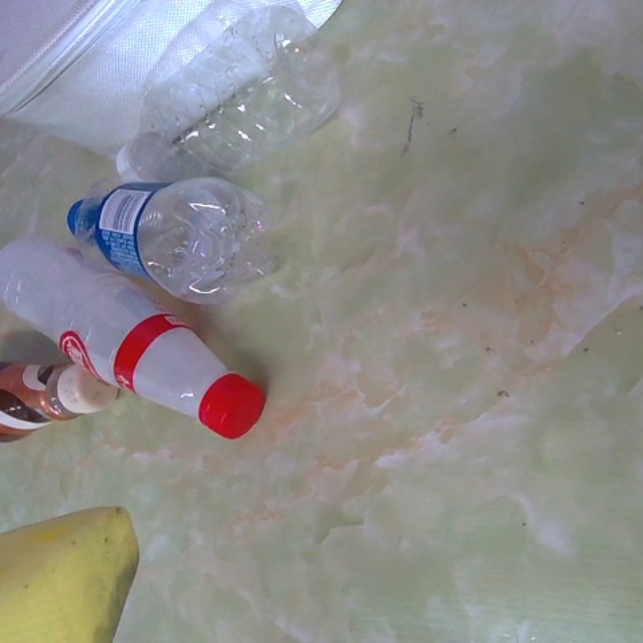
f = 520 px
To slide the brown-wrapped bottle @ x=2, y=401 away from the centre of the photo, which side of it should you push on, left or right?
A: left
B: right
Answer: B
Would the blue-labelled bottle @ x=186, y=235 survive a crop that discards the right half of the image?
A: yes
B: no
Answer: A
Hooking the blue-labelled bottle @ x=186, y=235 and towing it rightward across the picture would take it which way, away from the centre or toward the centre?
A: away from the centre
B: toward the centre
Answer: B
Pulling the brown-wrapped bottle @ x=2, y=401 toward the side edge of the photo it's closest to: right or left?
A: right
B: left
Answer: B
